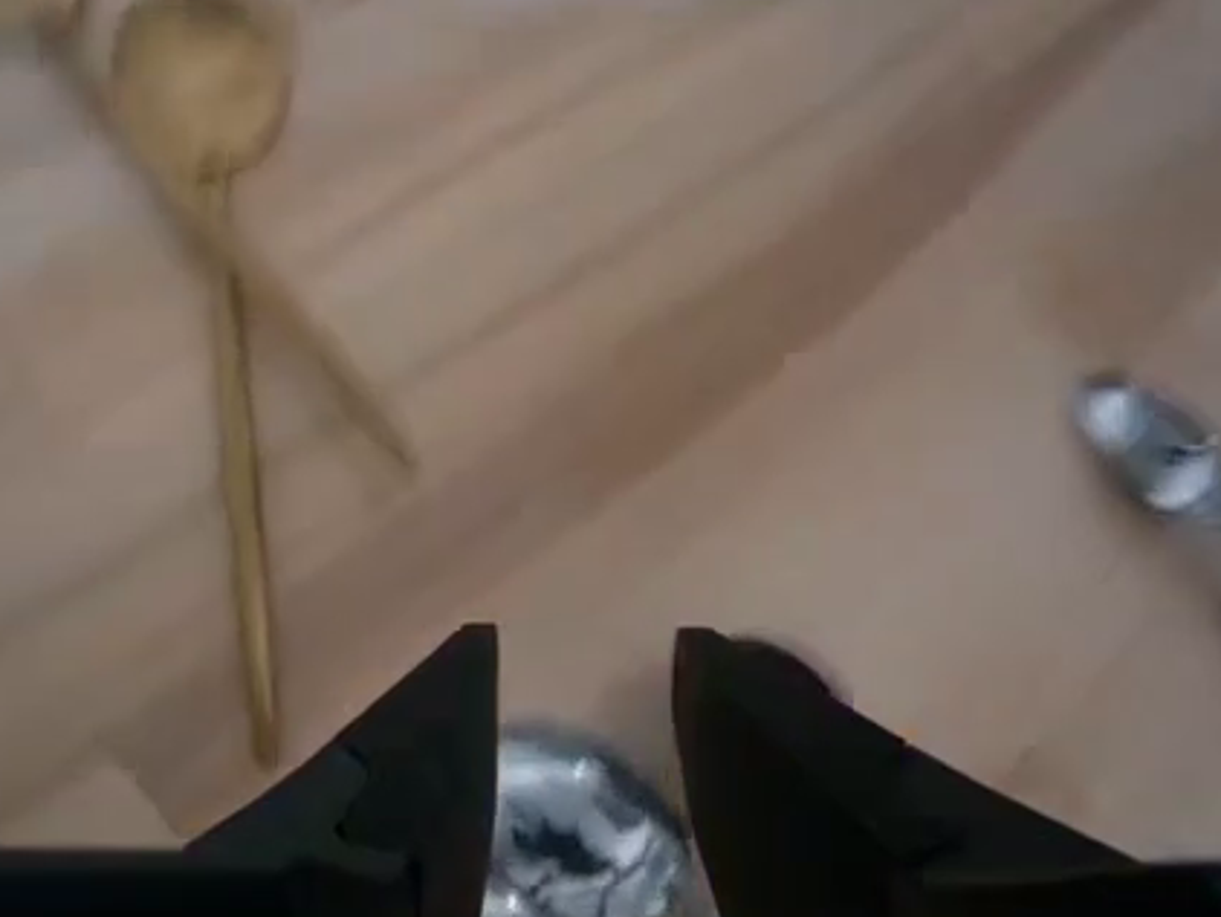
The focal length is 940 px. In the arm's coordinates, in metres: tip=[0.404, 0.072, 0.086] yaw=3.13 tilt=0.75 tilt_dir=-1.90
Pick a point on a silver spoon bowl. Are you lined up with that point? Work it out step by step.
Silver spoon bowl: pixel (580, 854)
Spot straight below the gripper: (442, 753)
Error right in the image ≈ 0.029 m
Error up in the image ≈ -0.020 m
Image right, in the arm's axes = (cos(yaw), sin(yaw)) = (cos(3.13), sin(3.13)) = (-1.000, 0.012)
Image up, in the arm's axes = (-sin(yaw), cos(yaw)) = (-0.012, -1.000)
Move = error right × image right + error up × image up = 0.029 × (-1.000, 0.012) + (-0.020) × (-0.012, -1.000) = (-0.029, 0.020) m
Goal = tip + move = (0.404, 0.072) + (-0.029, 0.020) = (0.375, 0.092) m
Length of the move = √((-0.029)² + 0.020²) = 0.035 m
Lined up (within 0.02 m)? 0.035 ≥ 0.02, so no
